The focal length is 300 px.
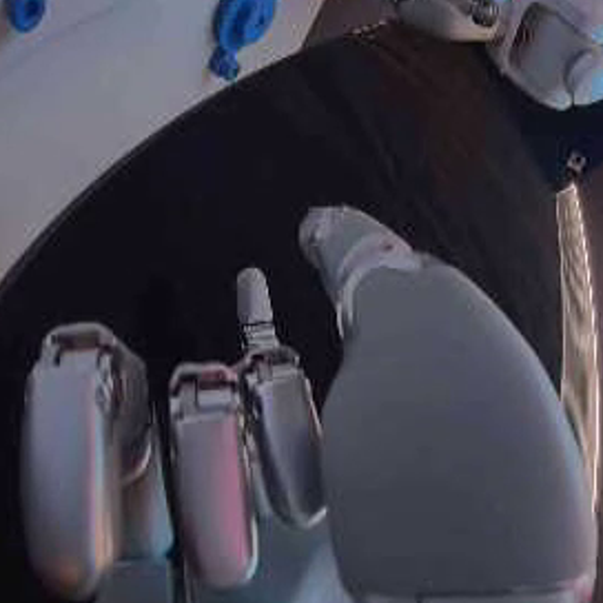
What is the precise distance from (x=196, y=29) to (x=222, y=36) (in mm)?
21

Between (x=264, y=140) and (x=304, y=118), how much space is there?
0.225 ft

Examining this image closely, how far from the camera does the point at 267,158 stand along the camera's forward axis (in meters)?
0.282

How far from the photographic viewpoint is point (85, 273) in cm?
17.6

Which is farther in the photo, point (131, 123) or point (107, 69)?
point (131, 123)

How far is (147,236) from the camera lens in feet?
0.670

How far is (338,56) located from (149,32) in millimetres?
328

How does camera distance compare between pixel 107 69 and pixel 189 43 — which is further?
pixel 189 43

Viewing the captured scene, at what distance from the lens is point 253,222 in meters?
0.260

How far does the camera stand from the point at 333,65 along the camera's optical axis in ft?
1.234

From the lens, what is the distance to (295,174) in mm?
301

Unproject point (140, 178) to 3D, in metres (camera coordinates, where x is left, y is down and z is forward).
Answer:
(0.123, -0.076, 0.206)

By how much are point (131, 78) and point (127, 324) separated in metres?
0.127

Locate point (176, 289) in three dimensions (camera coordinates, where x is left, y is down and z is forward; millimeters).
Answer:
(92, -8, 212)

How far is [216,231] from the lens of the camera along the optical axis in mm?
238

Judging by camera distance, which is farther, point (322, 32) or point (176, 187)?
point (322, 32)

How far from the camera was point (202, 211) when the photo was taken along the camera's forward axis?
0.234 meters

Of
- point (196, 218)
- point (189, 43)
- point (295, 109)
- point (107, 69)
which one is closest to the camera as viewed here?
point (107, 69)

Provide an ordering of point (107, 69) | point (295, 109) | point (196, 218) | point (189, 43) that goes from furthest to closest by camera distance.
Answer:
point (295, 109) > point (196, 218) > point (189, 43) > point (107, 69)

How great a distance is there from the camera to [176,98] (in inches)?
8.15

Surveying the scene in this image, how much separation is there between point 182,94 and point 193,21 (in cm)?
5.6

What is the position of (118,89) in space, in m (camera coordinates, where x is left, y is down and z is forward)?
(0.113, -0.103, 0.149)

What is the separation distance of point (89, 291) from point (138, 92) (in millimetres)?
109
